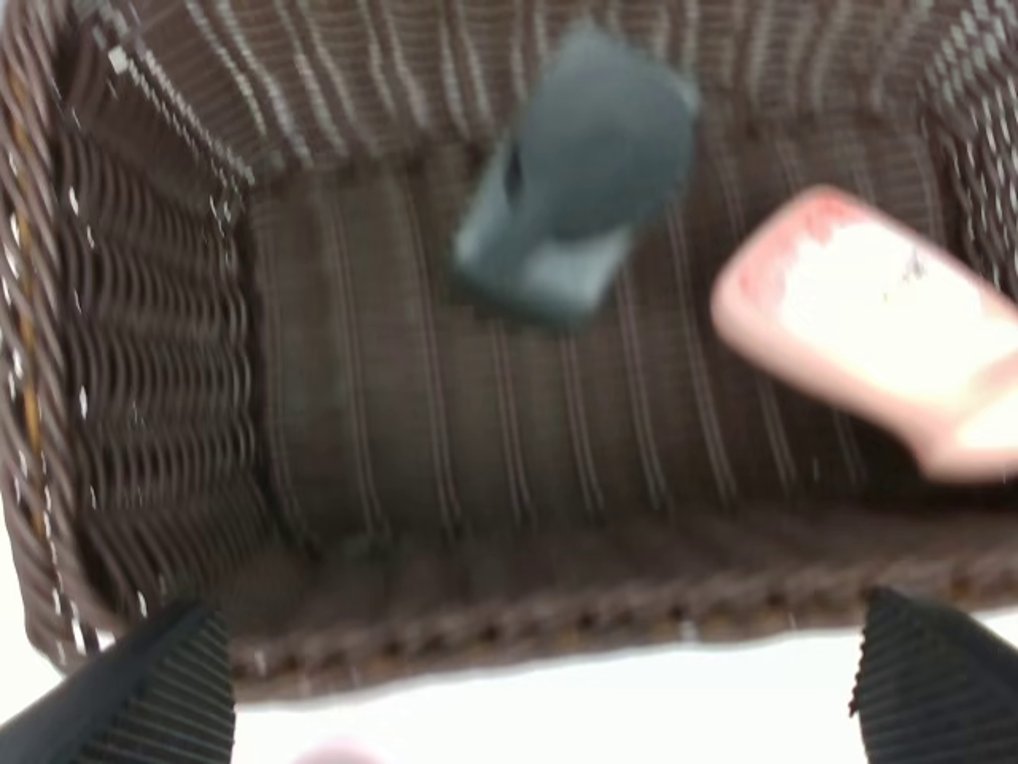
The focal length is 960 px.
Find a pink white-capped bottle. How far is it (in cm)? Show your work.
Location: (877, 328)
Opposite edges: (845, 409), (946, 253)
Apparent span = sqrt((946 - 845)**2 + (409 - 253)**2) = 186 px
Real span ~ 5.3 cm
Distance = focal length * real span / apparent span = 960 * 5.3 / 186 = 27.4 cm
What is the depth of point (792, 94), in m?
0.306
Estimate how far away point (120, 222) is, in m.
0.243
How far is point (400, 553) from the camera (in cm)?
28.6
